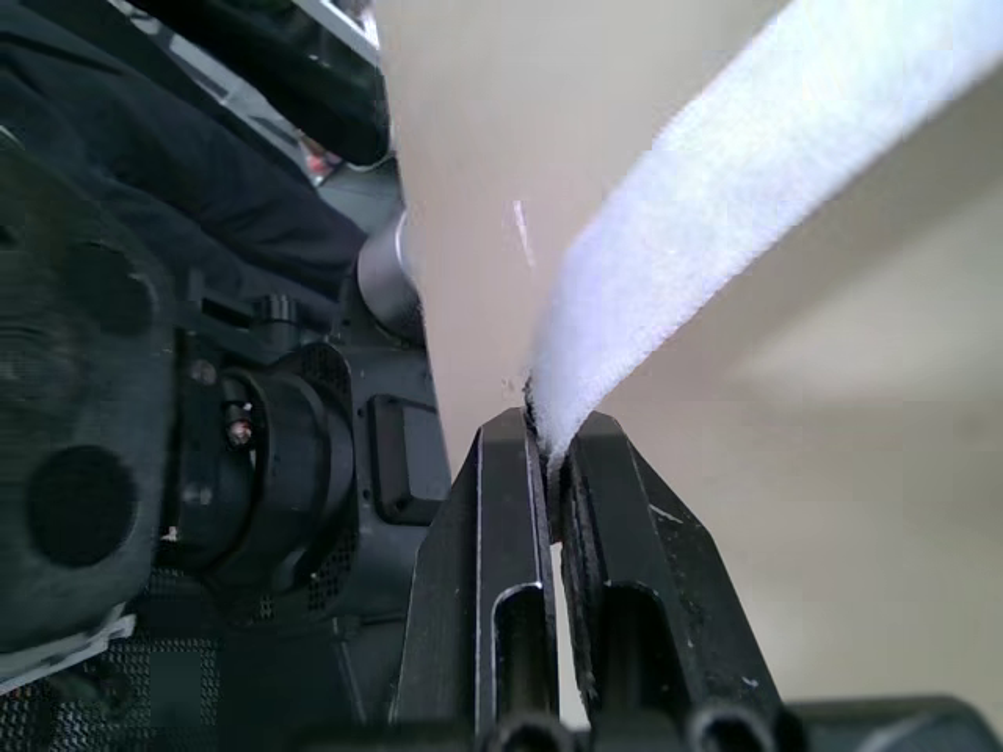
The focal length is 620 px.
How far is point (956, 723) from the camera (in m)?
0.05
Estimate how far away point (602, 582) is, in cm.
6.3
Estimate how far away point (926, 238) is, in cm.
10.0
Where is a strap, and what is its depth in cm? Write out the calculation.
Position in the image: (737, 202)
Edges: (673, 118), (780, 237)
Size in the image = sqrt((780 - 673)^2 + (237 - 118)^2) = 160 px
Real size: about 1.9 cm
Depth = focal length * real size / size in the image = 620 * 1.9 / 160 = 7.4 cm
